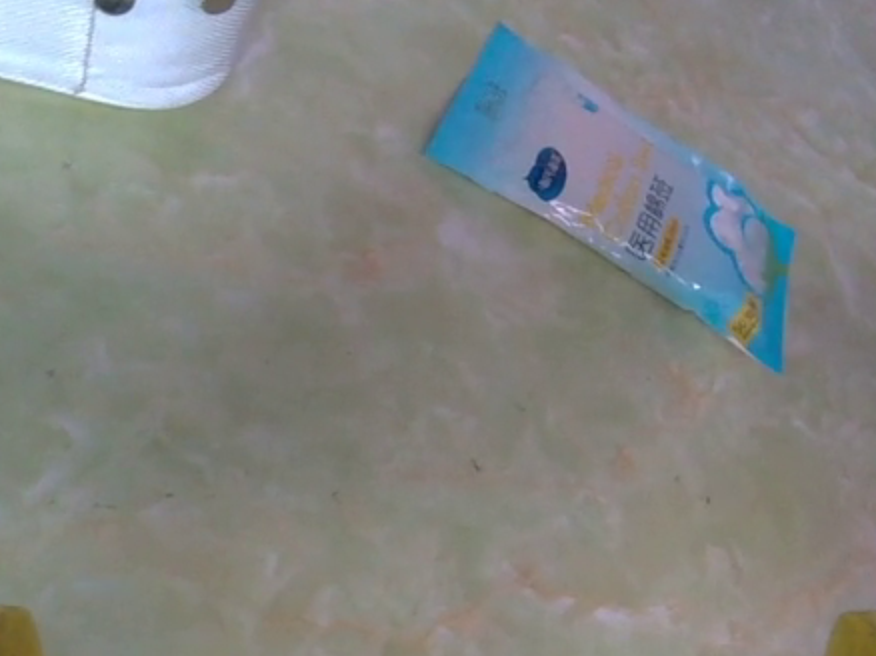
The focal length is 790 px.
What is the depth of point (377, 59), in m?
0.311
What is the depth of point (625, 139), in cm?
33.8
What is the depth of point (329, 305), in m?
0.266
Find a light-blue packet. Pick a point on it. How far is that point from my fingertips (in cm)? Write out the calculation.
Where the fingertips would meet: pixel (431, 601), depth ≈ 9.5 cm
Light-blue packet: pixel (527, 131), depth ≈ 32.2 cm
Ahead = object depth − fingertip depth = 32.2 − 9.5 = 22.7 cm
Right of the fingertips ≈ 4.2 cm
Down from the fingertips ≈ -12.2 cm
Total distance = √(ahead² + right² + down²) = √(22.7² + 4.2² + (-12.2)²) = 26.1 cm
